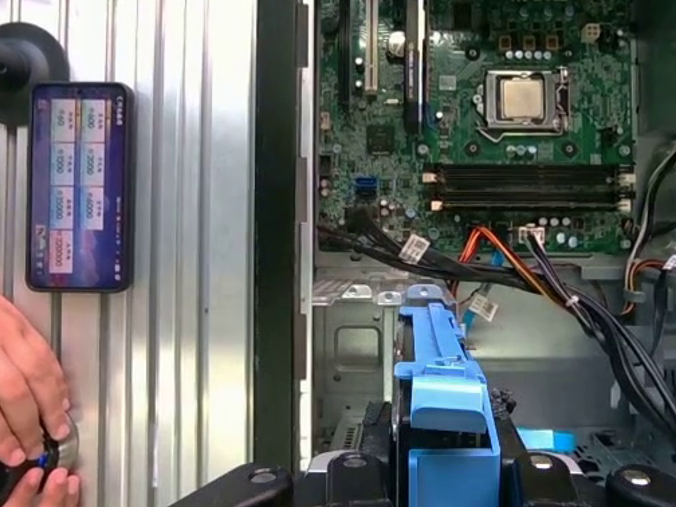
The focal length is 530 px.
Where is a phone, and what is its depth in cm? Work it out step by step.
Location: (82, 188)
Edge pixels: (79, 82), (79, 291)
Apparent span = 291 − 82 = 209 px
True span ≈ 16.6 cm
Distance from the camera = focal length × true span ÷ apparent span = 530 × 16.6 ÷ 209 = 42.1 cm
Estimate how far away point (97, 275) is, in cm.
41.5
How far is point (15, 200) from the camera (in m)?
0.424
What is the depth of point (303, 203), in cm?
25.9
